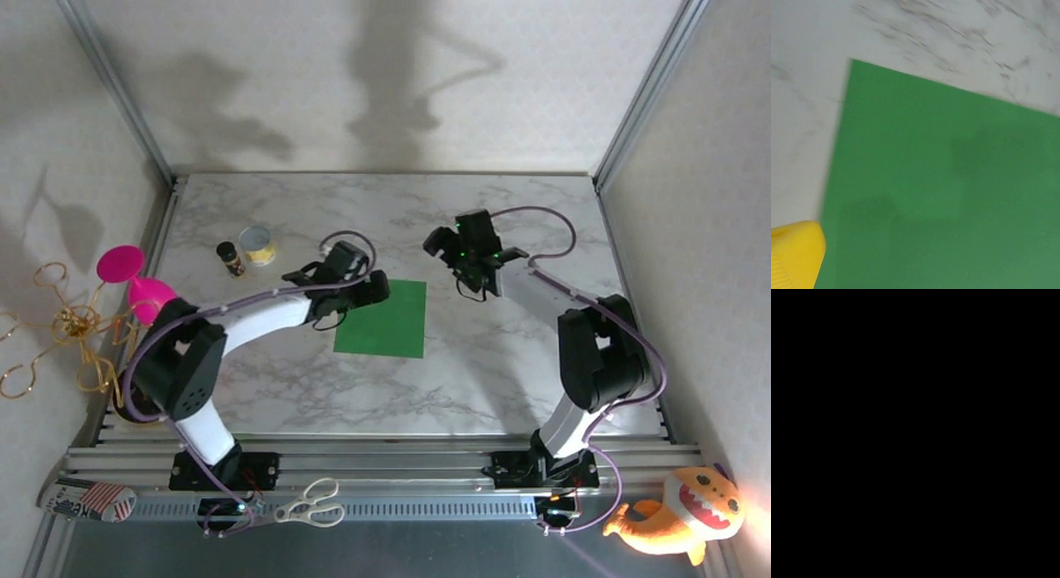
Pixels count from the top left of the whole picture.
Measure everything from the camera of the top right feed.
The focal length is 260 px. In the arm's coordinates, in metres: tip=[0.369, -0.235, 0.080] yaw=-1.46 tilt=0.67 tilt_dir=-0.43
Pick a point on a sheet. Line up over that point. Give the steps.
Sheet: pixel (964, 198)
Spot straight below the gripper: (911, 209)
Gap right in the image ≈ 0.035 m
Gap up in the image ≈ 0.006 m
Image right, in the arm's axes = (cos(yaw), sin(yaw)) = (cos(-1.46), sin(-1.46)) = (0.111, -0.994)
Image up, in the arm's axes = (-sin(yaw), cos(yaw)) = (0.994, 0.111)
Move = gap right × image right + gap up × image up = 0.035 × (0.111, -0.994) + 0.006 × (0.994, 0.111) = (0.010, -0.034) m
Target = tip + move = (0.369, -0.235) + (0.010, -0.034) = (0.379, -0.269) m
Distance to move = √(0.010² + (-0.034)²) = 0.035 m
Lined up already (within 0.02 m)? 0.035 ≥ 0.02, so no
